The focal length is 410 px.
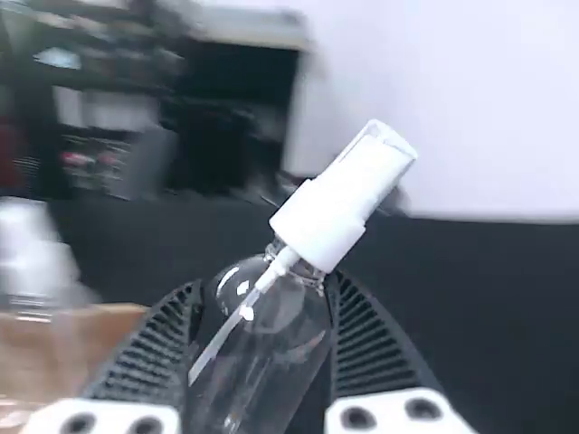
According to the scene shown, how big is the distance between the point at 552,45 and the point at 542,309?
1.366ft

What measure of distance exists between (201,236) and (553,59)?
0.534 m

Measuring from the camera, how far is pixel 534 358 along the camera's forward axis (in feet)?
0.971

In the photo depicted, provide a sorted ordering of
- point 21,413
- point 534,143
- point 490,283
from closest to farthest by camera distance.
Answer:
point 21,413 → point 490,283 → point 534,143

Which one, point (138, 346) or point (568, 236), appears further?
point (568, 236)

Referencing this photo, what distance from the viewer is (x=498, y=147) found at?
2.190 ft

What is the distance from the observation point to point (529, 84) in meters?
0.604

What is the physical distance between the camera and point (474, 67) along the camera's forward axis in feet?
2.310

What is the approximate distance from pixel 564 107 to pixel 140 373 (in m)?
0.645

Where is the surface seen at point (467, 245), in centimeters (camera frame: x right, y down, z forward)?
(17.4, 3.0, 39.0)

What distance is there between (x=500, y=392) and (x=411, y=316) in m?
0.077

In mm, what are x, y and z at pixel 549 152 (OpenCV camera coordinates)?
(373, -87, 579)

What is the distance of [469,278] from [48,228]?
0.387 m

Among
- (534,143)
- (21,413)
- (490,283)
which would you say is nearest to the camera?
(21,413)

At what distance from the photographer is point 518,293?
344mm

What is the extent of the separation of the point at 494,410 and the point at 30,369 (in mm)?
303

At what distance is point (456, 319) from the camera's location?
0.322 metres

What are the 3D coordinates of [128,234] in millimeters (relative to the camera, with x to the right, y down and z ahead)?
(-147, 19, 389)

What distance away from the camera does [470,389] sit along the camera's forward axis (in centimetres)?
28.0

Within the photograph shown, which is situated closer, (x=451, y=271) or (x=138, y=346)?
(x=138, y=346)

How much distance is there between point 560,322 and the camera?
12.63 inches

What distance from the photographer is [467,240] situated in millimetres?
395
